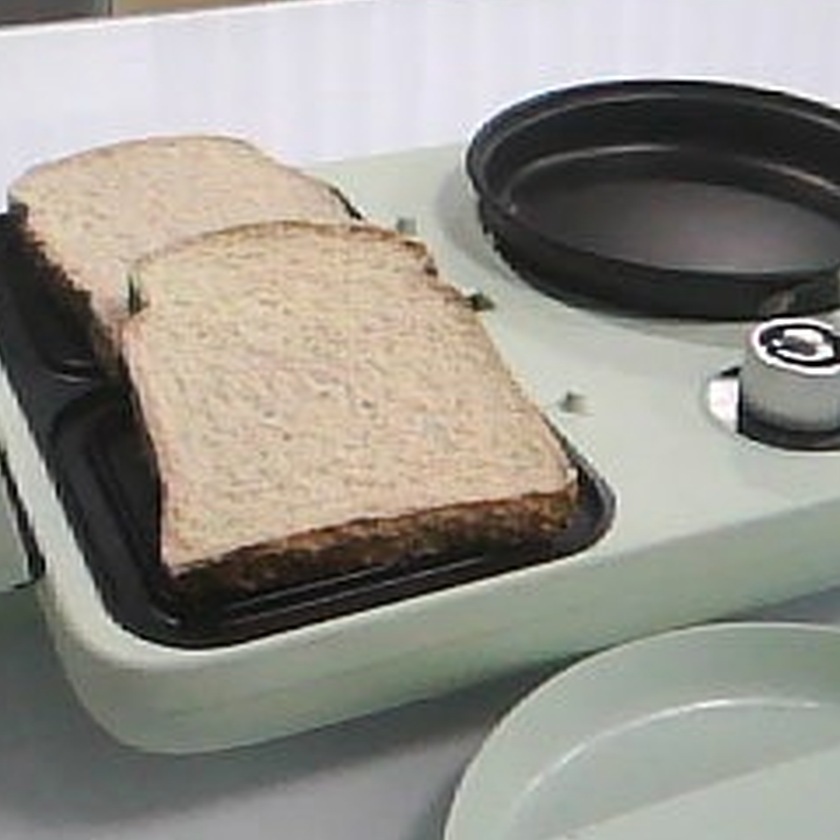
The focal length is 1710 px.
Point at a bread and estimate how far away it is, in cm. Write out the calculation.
Pixel: (337, 421)
Opposite edges: (145, 426), (504, 364)
Apparent size = sqrt((504 - 145)^2 + (426 - 364)^2) = 364 px
Real size: about 10.1 cm
Depth = focal length * real size / apparent size = 1710 * 10.1 / 364 = 47.4 cm
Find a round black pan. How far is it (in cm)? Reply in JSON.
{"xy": [673, 201], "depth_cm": 63.7}
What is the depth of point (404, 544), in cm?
42.5
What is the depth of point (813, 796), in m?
0.43
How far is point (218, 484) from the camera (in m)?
0.43
